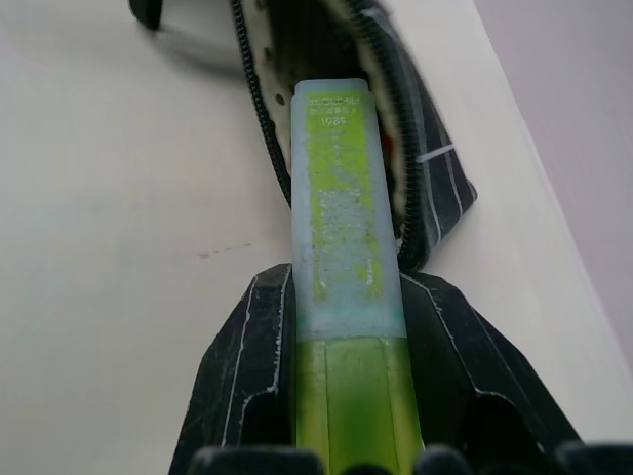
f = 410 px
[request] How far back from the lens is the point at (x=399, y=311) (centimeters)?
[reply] 8.8 cm
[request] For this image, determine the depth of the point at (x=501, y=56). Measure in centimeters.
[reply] 32.4 cm
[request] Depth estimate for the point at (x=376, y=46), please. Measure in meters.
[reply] 0.109 m
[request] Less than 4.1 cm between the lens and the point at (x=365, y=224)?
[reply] no
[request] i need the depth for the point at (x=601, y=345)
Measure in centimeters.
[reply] 25.2 cm
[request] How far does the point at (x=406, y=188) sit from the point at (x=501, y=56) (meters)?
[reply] 0.277 m
